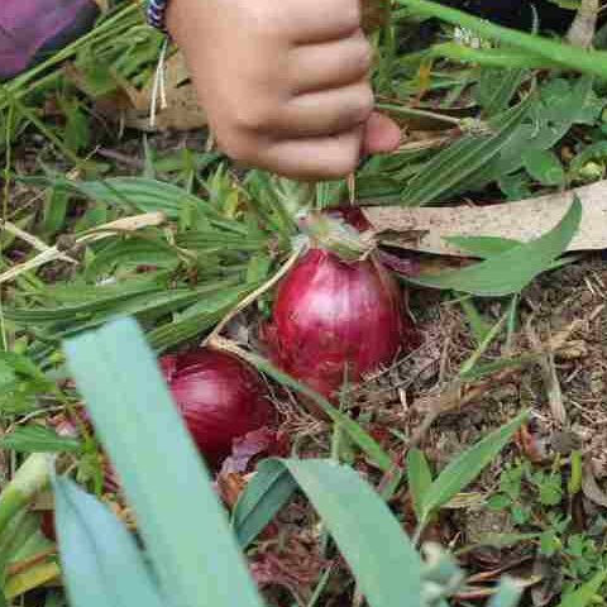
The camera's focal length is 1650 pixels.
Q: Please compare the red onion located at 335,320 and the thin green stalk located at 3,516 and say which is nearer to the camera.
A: The thin green stalk
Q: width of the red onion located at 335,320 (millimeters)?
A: ~64 millimetres
